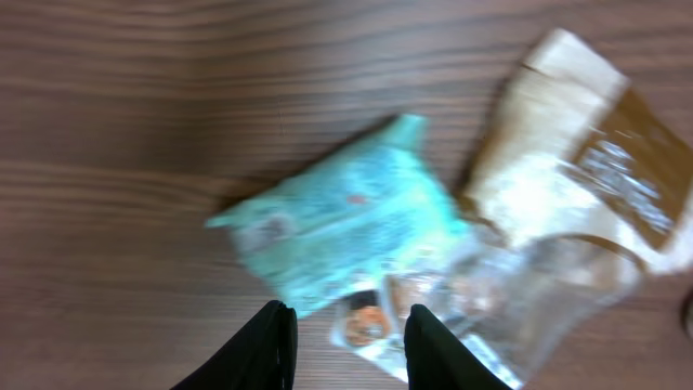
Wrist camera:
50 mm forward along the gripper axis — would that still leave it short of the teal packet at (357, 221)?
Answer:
Yes
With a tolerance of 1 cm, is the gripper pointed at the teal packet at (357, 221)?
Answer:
No
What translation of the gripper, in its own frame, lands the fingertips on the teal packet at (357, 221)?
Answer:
Right 6 mm / down 24 mm / forward 94 mm
